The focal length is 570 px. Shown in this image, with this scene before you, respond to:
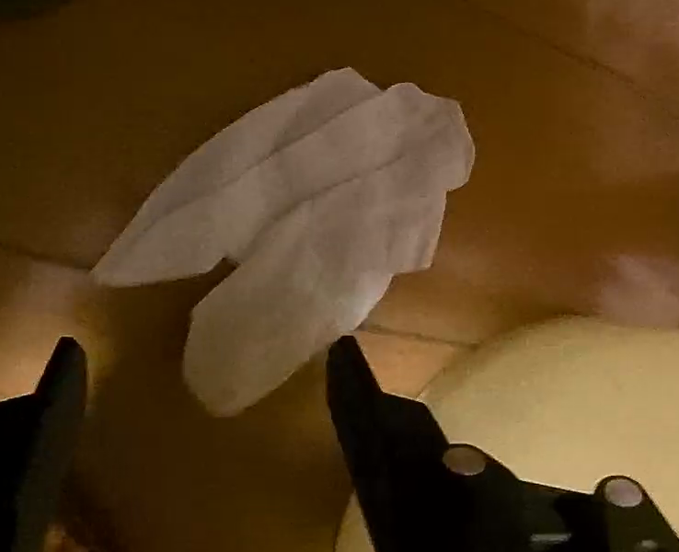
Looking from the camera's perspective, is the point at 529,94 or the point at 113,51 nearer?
the point at 113,51

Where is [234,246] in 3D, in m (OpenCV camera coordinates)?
(-0.029, -0.008, 0.156)

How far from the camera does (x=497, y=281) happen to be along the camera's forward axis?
7.34 inches

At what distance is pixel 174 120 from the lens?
0.151 m

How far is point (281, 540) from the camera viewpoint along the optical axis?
169 mm

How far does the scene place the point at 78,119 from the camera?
0.143 metres

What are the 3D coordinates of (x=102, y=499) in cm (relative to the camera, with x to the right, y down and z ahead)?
(-6.7, 7.0, 15.2)

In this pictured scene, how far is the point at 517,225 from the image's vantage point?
187mm

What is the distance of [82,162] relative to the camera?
0.145 m

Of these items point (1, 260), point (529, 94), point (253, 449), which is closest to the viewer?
point (1, 260)

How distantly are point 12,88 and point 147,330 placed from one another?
0.266ft

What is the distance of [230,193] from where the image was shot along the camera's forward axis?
0.507 feet

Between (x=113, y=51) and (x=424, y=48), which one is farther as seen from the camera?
(x=424, y=48)

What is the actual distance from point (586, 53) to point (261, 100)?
132mm

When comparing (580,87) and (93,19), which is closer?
(93,19)

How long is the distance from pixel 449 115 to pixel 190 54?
0.083 meters

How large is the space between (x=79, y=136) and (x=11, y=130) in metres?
0.021

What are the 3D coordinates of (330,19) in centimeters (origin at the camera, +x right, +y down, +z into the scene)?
(0.0, -7.9, 16.4)

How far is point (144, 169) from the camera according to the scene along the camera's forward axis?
0.492 feet

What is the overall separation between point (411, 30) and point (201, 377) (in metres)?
0.126

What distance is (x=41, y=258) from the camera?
0.144 metres

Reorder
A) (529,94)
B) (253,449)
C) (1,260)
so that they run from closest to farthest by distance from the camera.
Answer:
(1,260) → (253,449) → (529,94)

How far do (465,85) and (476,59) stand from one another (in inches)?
0.44
